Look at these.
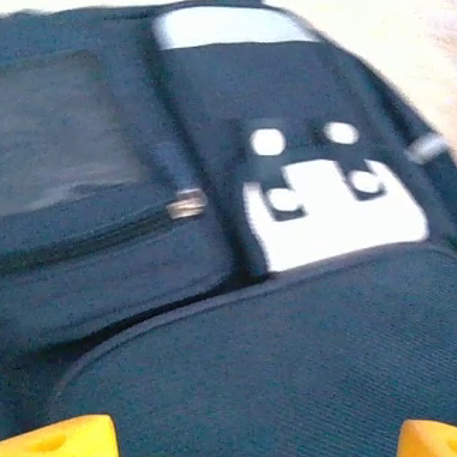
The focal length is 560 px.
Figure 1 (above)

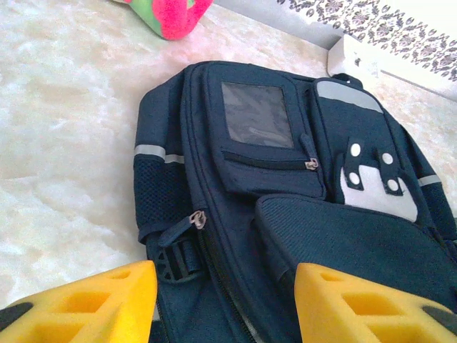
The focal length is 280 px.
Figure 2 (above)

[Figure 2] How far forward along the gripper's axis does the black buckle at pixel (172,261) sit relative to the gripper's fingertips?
about 9.3 cm
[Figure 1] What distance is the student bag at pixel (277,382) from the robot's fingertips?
about 13.7 cm
